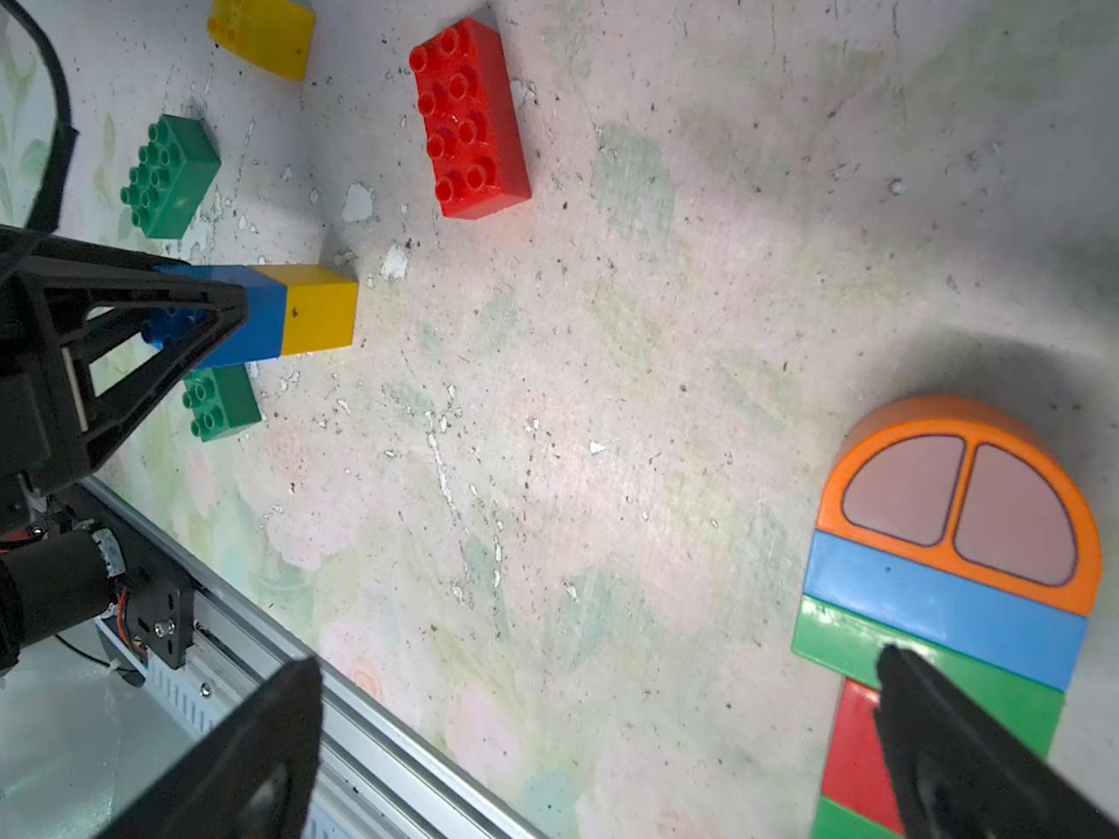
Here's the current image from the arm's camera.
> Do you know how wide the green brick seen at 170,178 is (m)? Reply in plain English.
The green brick seen at 170,178: about 0.041 m.
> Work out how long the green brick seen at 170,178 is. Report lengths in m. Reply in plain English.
Roughly 0.071 m at its longest.
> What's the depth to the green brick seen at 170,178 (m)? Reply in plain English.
Roughly 0.334 m.
